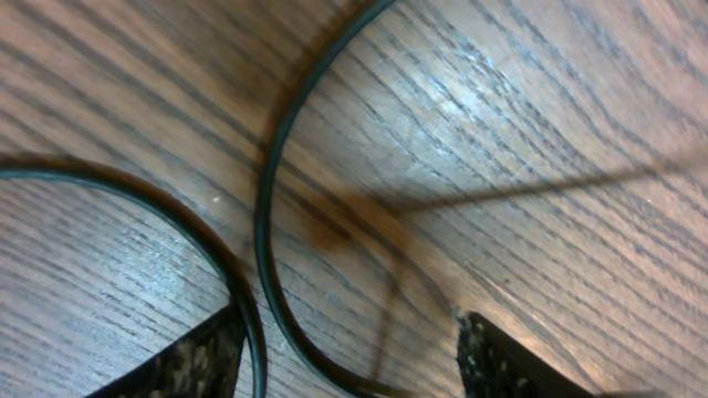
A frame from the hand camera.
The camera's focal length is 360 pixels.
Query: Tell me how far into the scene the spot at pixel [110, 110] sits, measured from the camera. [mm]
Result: 76 millimeters.
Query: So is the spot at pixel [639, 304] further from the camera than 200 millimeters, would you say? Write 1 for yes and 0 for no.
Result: 0
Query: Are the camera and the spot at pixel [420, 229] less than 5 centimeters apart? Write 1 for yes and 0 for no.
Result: 0
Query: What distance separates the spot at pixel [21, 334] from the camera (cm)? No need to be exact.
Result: 9 centimeters.
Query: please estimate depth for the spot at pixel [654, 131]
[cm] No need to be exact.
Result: 9 centimeters.
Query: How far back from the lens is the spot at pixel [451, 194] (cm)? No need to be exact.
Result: 9 centimeters.
